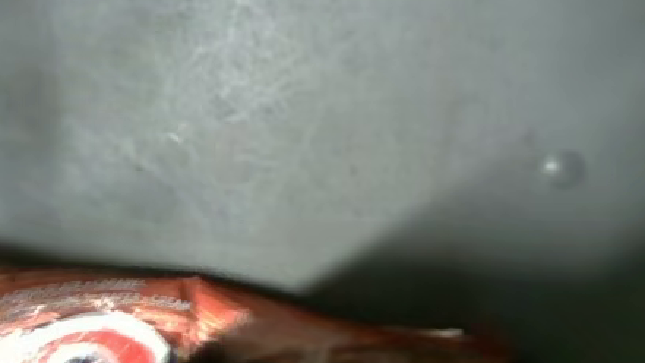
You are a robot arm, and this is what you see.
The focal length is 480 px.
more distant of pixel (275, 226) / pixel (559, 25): pixel (275, 226)
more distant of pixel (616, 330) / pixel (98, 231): pixel (98, 231)
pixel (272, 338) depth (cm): 8.4
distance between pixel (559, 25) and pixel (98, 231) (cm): 9.7
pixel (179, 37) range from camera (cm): 8.8
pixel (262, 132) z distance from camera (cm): 8.9
